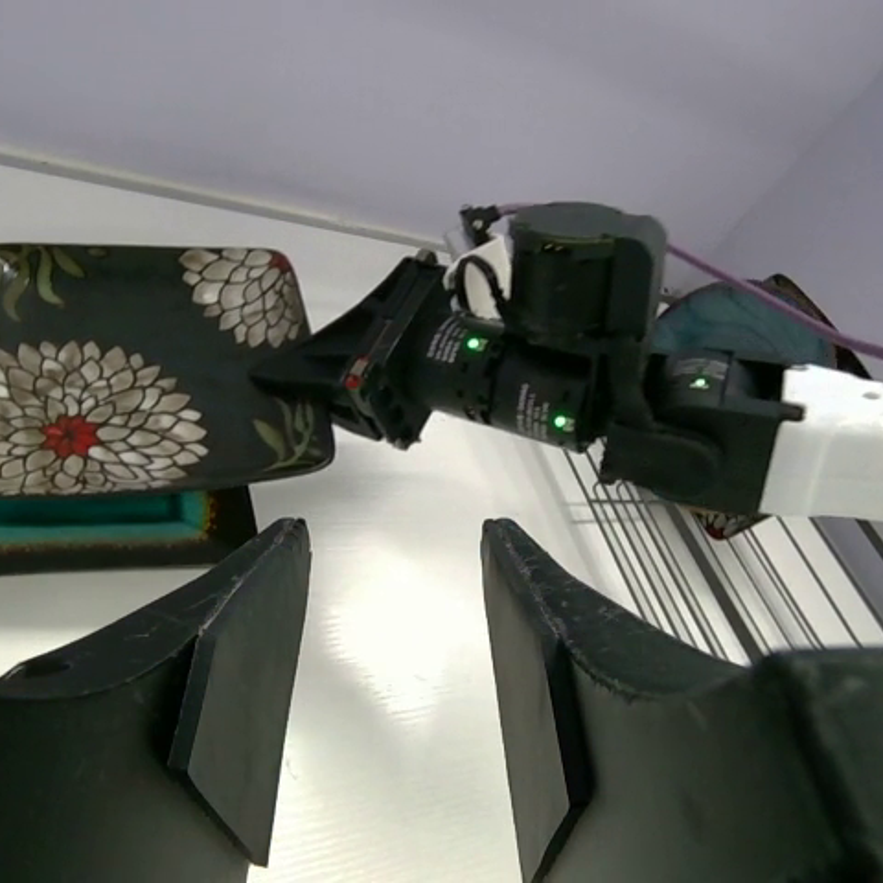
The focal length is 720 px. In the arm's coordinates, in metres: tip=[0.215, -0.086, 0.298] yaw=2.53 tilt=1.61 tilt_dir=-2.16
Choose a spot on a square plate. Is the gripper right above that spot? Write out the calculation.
Square plate: at (107, 359)
Going straight down, the gripper lands at: (151, 843)
Error right in the picture ≈ -0.093 m
Error up in the picture ≈ 0.229 m
Picture right, in the arm's axes = (cos(yaw), sin(yaw)) = (cos(2.53), sin(2.53)) = (-0.819, 0.574)
Picture up, in the arm's axes = (-sin(yaw), cos(yaw)) = (-0.574, -0.819)
Move = error right * picture right + error up * picture up = -0.093 * (-0.819, 0.574) + 0.229 * (-0.574, -0.819) = (-0.055, -0.241) m
New position = tip + move = (0.215, -0.086) + (-0.055, -0.241) = (0.160, -0.327) m
Distance to move = sqrt((-0.055)^2 + (-0.241)^2) = 0.247 m
Lined up (within 0.02 m)? 0.247 >= 0.02, so no
